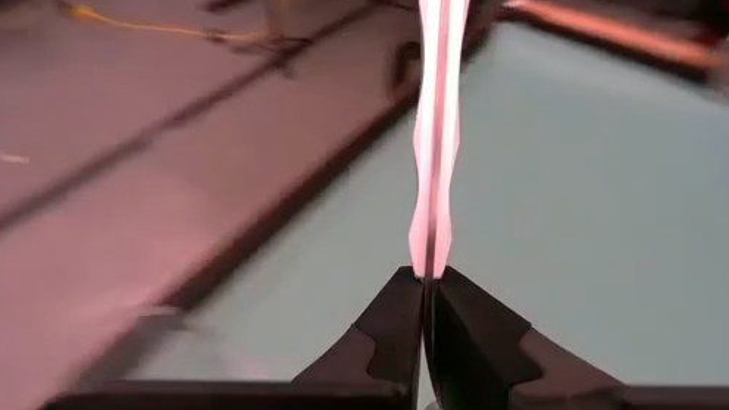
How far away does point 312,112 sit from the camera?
2010 mm

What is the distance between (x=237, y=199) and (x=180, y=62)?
3.205 feet

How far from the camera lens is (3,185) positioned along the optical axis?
1624 mm

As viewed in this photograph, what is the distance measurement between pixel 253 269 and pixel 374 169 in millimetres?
151

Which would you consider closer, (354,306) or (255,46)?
(354,306)

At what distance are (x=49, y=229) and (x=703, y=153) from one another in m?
1.698

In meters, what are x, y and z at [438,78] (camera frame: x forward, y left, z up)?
(0.104, -0.016, 0.028)

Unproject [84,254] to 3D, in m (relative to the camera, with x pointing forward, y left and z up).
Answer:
(1.450, 0.844, -0.151)

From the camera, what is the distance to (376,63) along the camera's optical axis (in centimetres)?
231.6

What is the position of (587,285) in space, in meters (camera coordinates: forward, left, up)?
(0.364, -0.173, -0.063)

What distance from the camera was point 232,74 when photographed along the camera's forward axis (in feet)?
7.140

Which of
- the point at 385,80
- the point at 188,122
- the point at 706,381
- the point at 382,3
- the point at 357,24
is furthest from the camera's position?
the point at 382,3

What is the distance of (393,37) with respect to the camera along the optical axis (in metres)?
2.525

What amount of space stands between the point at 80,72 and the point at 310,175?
2.174 meters

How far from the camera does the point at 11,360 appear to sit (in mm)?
1213

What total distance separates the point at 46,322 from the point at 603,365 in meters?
1.423

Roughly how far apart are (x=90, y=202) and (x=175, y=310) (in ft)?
4.923

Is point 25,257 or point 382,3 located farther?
point 382,3

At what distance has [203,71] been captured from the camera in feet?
7.163

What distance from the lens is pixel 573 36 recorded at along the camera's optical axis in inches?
26.12

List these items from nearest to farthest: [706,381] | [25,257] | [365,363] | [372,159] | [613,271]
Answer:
[365,363] < [706,381] < [613,271] < [372,159] < [25,257]

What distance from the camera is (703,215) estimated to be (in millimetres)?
425

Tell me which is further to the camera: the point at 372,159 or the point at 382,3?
the point at 382,3
